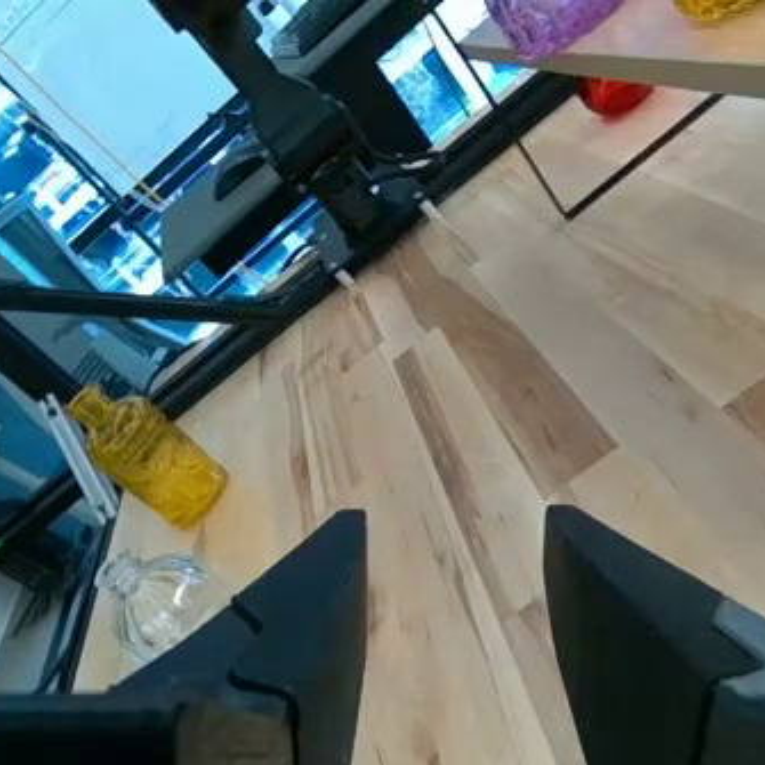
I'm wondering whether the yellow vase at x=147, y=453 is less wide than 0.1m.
Yes.
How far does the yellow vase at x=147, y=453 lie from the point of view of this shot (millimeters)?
It's about 568mm away.
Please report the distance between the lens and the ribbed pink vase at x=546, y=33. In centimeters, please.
33.6cm, roughly.
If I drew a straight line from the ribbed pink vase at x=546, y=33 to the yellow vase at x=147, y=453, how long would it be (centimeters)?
That's roughly 40.2cm.
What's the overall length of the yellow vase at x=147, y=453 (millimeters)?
around 132mm
